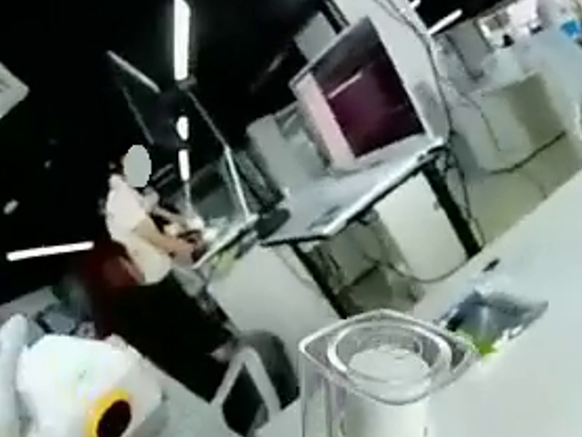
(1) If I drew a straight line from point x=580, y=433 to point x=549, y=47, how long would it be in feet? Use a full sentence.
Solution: Point x=580, y=433 and point x=549, y=47 are 7.4 feet apart.
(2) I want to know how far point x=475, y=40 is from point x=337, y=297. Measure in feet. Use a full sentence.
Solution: The actual distance between point x=475, y=40 and point x=337, y=297 is close to 14.4 feet.
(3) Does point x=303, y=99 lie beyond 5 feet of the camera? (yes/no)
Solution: no
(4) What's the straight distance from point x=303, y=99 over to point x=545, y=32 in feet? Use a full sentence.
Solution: The Euclidean distance from point x=303, y=99 to point x=545, y=32 measures 5.7 feet.
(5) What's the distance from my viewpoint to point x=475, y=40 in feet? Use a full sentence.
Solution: In this image, the depth of point x=475, y=40 is roughly 15.4 feet.
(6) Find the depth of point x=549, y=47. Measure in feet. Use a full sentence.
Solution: In camera coordinates, point x=549, y=47 has a depth of 6.1 feet.
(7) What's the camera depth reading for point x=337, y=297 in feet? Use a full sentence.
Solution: The distance between the lens and point x=337, y=297 is 5.3 feet.
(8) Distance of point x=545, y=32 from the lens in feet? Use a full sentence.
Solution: Point x=545, y=32 is at a depth of 6.2 feet.
